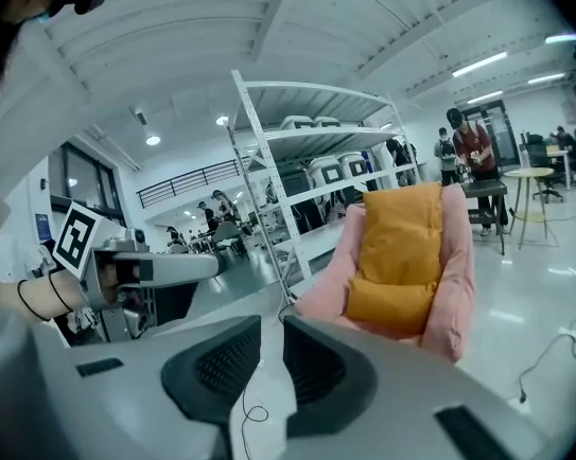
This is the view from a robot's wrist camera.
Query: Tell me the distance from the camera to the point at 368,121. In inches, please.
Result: I'd say 78.7 inches.
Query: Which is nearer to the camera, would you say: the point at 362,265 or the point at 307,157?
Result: The nearer one is the point at 362,265.
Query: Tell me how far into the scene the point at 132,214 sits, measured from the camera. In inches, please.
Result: Around 168.5 inches.
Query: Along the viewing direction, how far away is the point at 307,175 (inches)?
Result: It's roughly 45.9 inches from the lens.
